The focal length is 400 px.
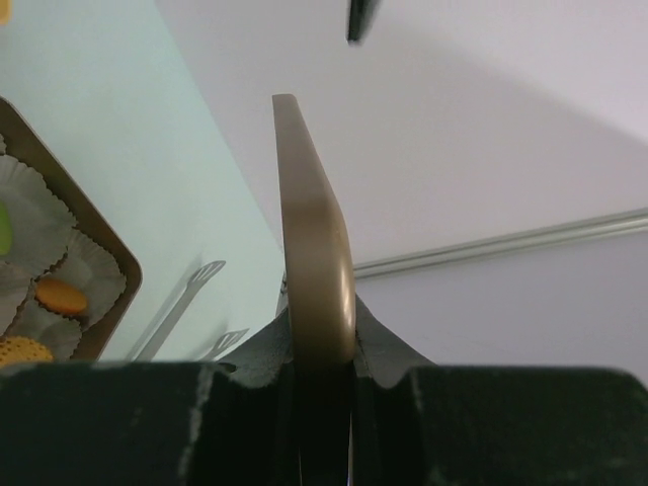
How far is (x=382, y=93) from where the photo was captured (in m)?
0.647

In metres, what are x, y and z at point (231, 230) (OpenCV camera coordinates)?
(-0.163, -0.026, 0.667)

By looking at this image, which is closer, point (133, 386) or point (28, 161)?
point (133, 386)

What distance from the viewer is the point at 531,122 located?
0.659 metres

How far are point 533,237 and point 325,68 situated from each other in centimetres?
52.9

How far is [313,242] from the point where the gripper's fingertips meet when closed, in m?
0.068

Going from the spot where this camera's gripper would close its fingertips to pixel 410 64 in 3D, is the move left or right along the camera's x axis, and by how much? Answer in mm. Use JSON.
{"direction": "right", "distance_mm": 129}

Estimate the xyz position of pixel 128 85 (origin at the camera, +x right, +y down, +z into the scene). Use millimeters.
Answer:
(-245, -196, 480)

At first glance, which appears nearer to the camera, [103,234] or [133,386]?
[133,386]

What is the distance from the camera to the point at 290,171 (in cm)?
10.8

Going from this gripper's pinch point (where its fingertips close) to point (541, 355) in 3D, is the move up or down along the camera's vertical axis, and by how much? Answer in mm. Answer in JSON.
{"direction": "down", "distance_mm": 167}

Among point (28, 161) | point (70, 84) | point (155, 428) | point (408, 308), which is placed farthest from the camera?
point (408, 308)

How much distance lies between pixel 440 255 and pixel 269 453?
2.696 ft

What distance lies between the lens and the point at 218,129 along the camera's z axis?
2.271 ft

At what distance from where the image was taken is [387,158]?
2.366ft

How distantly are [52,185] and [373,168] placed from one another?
20.93 inches

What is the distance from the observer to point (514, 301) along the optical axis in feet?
2.417

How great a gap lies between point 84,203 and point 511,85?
61.7 cm

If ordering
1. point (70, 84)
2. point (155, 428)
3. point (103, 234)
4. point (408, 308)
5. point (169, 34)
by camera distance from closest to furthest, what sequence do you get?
point (155, 428) < point (103, 234) < point (70, 84) < point (169, 34) < point (408, 308)

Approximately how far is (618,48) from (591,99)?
0.076 meters

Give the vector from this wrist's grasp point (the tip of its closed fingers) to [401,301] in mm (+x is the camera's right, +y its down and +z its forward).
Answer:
(151, 97, 662)

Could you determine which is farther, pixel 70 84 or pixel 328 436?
pixel 70 84

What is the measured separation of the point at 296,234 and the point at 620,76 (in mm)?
737

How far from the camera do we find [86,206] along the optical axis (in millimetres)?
318

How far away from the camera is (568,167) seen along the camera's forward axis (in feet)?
2.324

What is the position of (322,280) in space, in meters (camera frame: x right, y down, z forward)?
(-0.001, 0.007, 0.081)

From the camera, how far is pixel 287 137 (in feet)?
0.450
